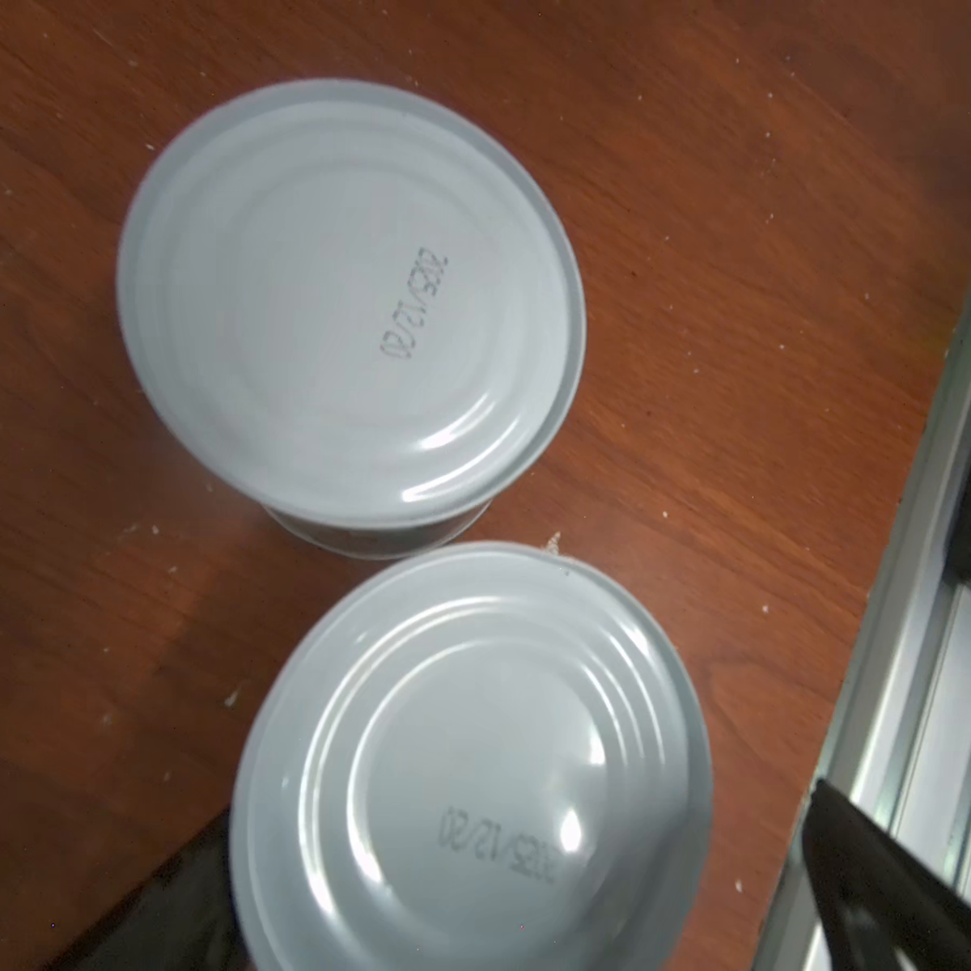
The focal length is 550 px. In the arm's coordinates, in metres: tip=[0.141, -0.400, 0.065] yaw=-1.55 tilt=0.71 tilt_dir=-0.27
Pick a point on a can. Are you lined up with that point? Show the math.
Can: pixel (350, 298)
Spot straight below the gripper: (534, 822)
Offset right in the image ≈ -0.034 m
Offset up in the image ≈ 0.083 m
Image right, in the arm's axes = (cos(yaw), sin(yaw)) = (cos(-1.55), sin(-1.55)) = (0.021, -1.000)
Image up, in the arm's axes = (-sin(yaw), cos(yaw)) = (1.000, 0.021)
Move = offset right × image right + offset up × image up = -0.034 × (0.021, -1.000) + 0.083 × (1.000, 0.021) = (0.082, 0.036) m
Goal = tip + move = (0.141, -0.400) + (0.082, 0.036) = (0.223, -0.364) m
Length of the move = √(0.082² + 0.036²) = 0.090 m
Lined up (within 0.02 m)? 0.090 ≥ 0.02, so no
